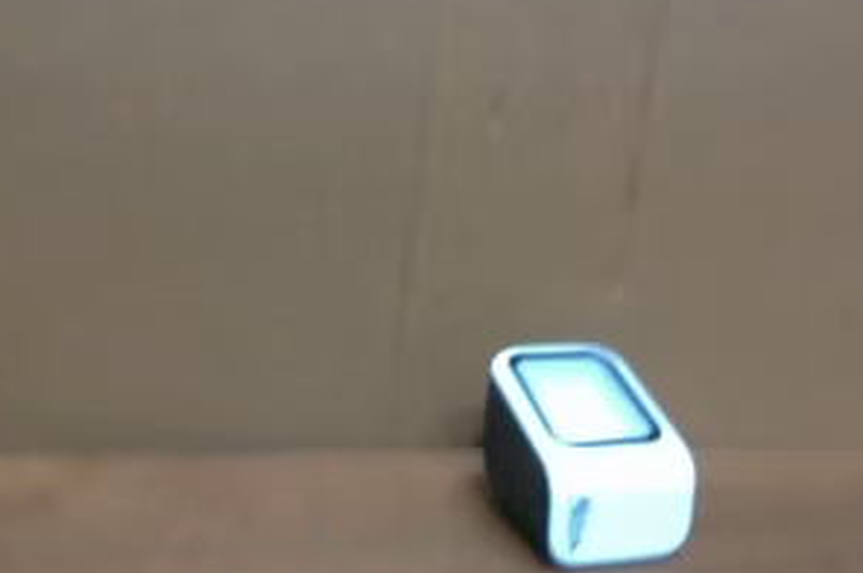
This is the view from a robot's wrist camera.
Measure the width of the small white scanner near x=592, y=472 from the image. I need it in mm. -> From the image, the width of the small white scanner near x=592, y=472 is estimated at 117 millimeters.
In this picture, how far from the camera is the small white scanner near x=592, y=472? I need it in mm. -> From where the picture was taken, the small white scanner near x=592, y=472 is about 508 millimeters away.
